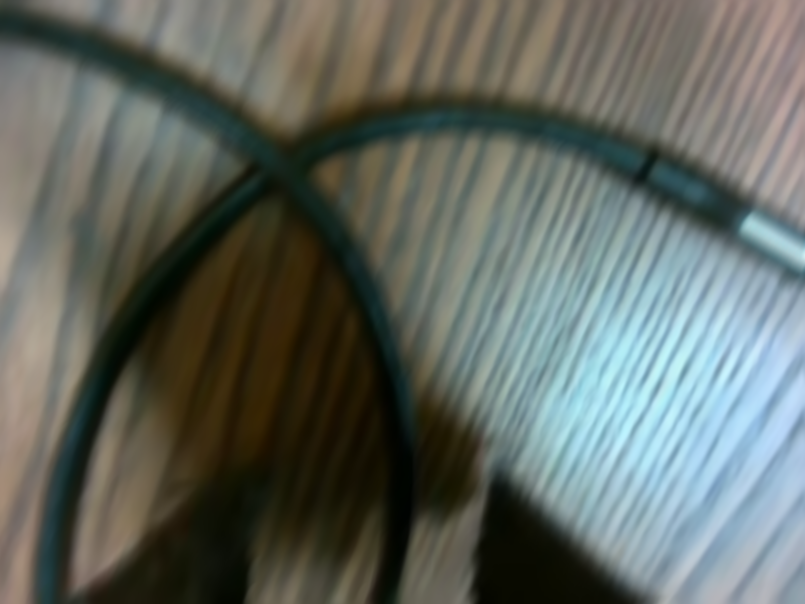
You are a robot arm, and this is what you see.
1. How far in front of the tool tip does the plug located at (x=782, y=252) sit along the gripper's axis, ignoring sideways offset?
About 0.8 centimetres
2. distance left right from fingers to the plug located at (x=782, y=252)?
Right 6.4 centimetres
